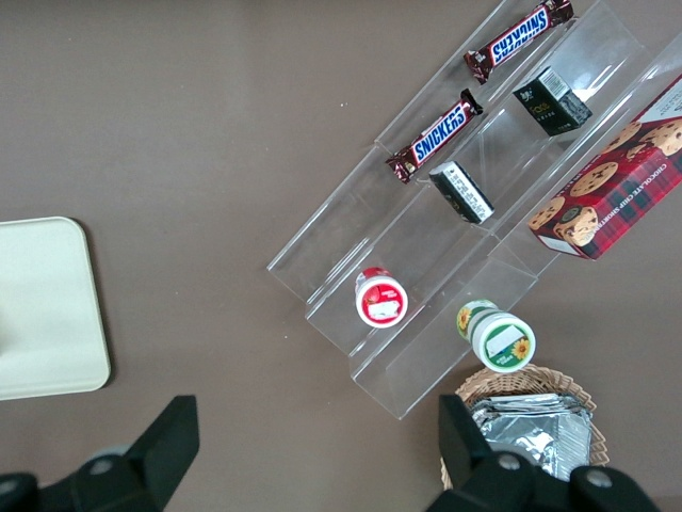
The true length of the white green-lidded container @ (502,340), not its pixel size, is 81 mm.
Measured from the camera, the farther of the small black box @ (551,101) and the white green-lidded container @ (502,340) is the small black box.
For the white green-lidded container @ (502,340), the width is 48 mm.
